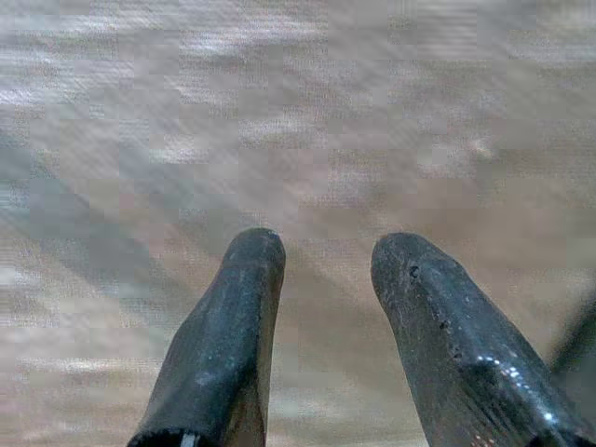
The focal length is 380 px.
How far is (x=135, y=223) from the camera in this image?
160 mm

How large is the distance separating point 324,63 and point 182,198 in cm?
7.7

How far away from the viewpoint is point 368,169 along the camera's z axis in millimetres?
146

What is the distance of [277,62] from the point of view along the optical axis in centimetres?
12.9

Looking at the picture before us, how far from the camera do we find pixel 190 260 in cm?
16.9

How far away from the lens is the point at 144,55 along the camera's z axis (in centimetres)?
12.9

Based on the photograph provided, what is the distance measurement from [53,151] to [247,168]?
0.07 meters

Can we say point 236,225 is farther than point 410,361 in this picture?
Yes

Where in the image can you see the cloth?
(299,111)

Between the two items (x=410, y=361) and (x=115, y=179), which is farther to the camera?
(x=115, y=179)

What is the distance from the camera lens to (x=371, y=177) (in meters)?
0.15

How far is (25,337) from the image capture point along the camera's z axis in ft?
0.62

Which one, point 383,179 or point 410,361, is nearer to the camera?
point 410,361

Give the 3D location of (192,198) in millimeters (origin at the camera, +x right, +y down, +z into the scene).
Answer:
(-44, -9, 155)

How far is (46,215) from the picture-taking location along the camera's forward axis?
0.515 feet

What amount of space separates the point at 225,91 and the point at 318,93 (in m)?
0.03

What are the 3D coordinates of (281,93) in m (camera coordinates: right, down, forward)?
(-0.006, -0.045, 0.134)

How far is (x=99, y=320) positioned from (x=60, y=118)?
0.10 meters
